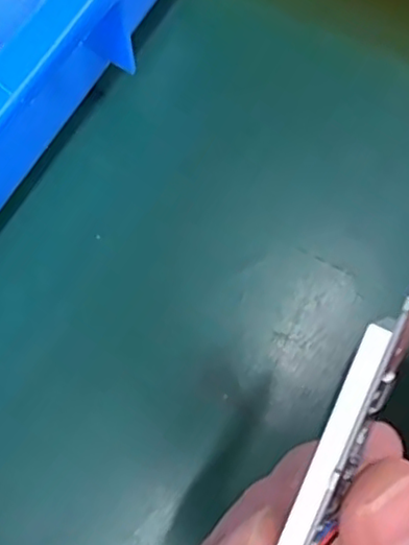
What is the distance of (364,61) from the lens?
26.9 centimetres

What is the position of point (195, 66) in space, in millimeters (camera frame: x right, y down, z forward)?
(-4, -85, 270)

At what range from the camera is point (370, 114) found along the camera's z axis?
0.274 m

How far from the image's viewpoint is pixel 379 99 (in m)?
0.272

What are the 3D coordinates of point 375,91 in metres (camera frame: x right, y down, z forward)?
(0.069, -0.074, 0.272)

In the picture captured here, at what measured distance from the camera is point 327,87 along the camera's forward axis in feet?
0.896

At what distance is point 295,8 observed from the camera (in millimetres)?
266

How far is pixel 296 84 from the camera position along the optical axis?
0.273m

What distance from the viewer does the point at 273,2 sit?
0.875 ft

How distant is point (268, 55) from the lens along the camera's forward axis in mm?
271

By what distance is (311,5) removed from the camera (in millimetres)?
266

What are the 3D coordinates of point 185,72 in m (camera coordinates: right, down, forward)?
(-0.008, -0.083, 0.270)
